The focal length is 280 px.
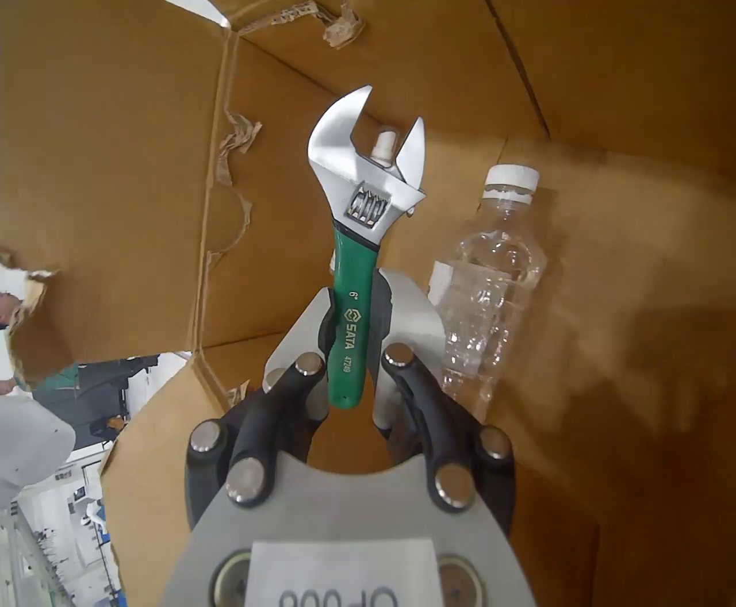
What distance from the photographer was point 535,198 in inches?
7.30

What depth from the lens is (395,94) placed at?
18.1 centimetres

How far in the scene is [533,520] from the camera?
0.162m

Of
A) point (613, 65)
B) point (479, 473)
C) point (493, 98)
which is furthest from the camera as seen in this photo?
point (493, 98)

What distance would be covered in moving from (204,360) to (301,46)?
0.731 ft

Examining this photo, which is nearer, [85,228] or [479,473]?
[479,473]

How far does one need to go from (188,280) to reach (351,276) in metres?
0.151

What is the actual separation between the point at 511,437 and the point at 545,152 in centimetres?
20.9

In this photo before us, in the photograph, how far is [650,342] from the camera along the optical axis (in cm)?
14.8

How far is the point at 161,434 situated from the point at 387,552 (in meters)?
0.204

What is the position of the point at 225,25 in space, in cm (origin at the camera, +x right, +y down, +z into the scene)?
(-7.6, -16.0, 15.2)

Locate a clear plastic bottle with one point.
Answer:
[494, 271]

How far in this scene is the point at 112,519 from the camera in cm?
17.9

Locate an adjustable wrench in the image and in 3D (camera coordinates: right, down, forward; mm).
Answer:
(357, 229), at (0, -25, 105)

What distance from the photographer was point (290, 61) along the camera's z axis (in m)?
0.175

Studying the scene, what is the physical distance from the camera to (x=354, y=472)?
164mm

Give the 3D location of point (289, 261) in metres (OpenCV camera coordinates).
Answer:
(-0.061, -0.031, 0.254)

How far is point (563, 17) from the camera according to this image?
2.91 inches

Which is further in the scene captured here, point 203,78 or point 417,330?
point 203,78
